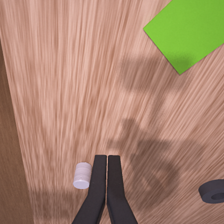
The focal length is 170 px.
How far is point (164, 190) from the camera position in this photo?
38.3 centimetres

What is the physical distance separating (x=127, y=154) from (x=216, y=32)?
21.7 centimetres

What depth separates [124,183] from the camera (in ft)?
1.19

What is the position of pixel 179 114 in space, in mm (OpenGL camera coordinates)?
(97, -4, -245)

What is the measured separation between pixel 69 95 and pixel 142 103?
0.325ft

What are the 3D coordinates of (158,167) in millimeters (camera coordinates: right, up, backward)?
(88, -107, -327)

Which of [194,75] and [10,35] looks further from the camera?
[194,75]

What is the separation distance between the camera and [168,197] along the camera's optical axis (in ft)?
1.33

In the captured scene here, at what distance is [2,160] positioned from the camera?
5.111 feet

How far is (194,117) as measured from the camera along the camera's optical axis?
0.25 m

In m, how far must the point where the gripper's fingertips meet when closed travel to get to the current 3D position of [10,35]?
0.17

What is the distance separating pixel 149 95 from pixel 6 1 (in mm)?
182

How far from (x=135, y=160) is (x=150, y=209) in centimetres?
22.3

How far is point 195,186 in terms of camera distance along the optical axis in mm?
370

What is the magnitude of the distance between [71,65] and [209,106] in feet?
0.63

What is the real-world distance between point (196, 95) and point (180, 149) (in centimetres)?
11.2

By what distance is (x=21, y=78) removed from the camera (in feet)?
0.68

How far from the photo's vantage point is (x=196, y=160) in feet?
1.03

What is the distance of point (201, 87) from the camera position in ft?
0.71

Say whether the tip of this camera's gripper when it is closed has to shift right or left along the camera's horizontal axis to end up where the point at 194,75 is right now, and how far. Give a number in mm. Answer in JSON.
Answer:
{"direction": "right", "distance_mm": 103}

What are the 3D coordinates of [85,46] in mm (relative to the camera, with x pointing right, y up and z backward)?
(-29, 72, -184)
